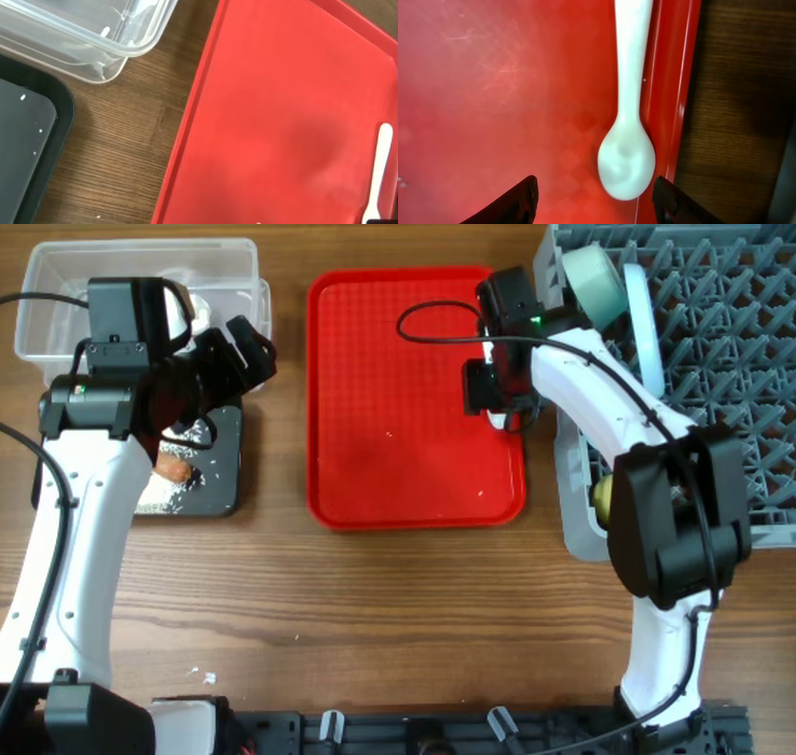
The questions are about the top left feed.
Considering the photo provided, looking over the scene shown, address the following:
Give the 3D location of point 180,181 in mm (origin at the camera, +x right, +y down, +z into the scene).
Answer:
(-17, 63, 315)

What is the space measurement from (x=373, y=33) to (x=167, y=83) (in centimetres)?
27.8

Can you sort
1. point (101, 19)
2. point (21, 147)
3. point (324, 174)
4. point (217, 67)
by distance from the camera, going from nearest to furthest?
point (21, 147), point (101, 19), point (217, 67), point (324, 174)

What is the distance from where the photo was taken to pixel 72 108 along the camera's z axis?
27.2 centimetres

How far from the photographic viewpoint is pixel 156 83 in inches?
12.44

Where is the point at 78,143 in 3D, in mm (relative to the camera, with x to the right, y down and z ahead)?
(-96, 26, 284)

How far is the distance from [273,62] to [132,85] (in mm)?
153

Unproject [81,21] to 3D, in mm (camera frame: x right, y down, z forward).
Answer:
(-95, -72, 293)

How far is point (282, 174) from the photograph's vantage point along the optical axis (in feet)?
1.186

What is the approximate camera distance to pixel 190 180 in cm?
31.9

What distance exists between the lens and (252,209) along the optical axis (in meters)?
0.342

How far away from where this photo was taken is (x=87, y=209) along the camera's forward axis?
28.1 centimetres

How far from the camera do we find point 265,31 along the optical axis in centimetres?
36.9

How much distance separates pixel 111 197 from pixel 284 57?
0.227 meters

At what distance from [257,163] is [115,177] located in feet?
0.463

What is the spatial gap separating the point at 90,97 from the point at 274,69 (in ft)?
0.618

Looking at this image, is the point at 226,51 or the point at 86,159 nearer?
the point at 86,159

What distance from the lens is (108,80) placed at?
0.977 feet

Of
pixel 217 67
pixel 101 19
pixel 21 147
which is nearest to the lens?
pixel 21 147

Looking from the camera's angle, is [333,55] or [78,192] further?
[333,55]

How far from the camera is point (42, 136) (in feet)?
0.895

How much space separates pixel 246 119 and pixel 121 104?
124 millimetres
